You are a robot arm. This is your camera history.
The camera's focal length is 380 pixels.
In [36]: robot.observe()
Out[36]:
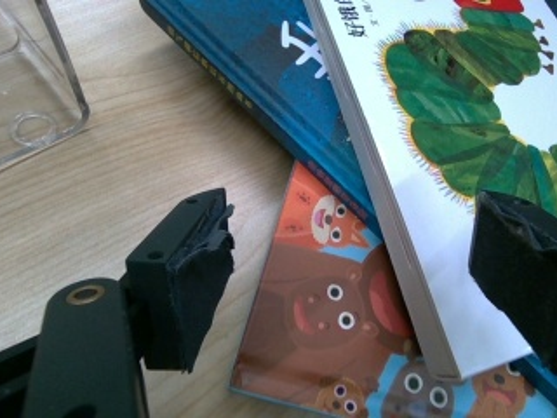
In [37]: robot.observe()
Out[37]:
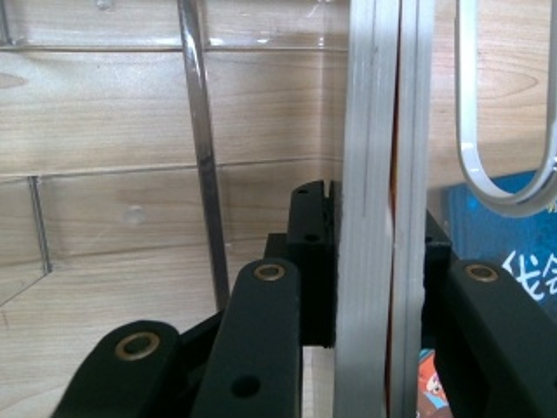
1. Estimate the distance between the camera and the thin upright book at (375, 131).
69 mm.
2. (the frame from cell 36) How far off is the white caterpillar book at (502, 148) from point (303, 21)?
97 mm.
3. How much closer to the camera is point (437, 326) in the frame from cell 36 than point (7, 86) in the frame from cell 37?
73 mm.
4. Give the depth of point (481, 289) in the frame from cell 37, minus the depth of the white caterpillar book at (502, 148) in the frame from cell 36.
-67 mm.
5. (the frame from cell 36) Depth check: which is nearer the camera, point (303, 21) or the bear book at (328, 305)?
The bear book at (328, 305).
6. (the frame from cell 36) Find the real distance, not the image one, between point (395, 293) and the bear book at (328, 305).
25 mm.
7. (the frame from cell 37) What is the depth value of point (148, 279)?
203 mm.
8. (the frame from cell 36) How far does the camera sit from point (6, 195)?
142 mm.
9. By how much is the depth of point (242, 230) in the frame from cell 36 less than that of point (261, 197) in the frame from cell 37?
53 mm.
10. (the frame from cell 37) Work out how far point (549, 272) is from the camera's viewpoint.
208 mm.
